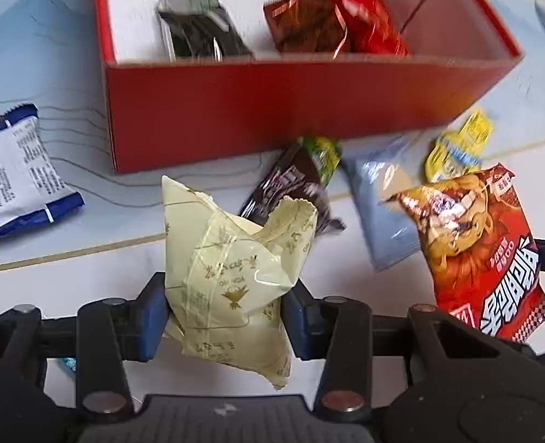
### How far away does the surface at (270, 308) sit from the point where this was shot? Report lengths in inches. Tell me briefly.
From the lens, the surface at (270, 308) is about 5.1in away.

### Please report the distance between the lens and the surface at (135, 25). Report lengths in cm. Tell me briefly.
Relative to the camera, the surface at (135, 25) sits at a depth of 27.1cm.

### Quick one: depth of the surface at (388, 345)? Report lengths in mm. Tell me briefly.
The camera is separated from the surface at (388, 345) by 99mm.

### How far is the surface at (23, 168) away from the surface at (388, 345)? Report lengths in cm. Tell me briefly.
Measured in 3D, the distance from the surface at (23, 168) to the surface at (388, 345) is 20.9cm.

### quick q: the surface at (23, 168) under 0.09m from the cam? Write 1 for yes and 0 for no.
0

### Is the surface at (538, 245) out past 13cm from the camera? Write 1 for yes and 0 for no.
1

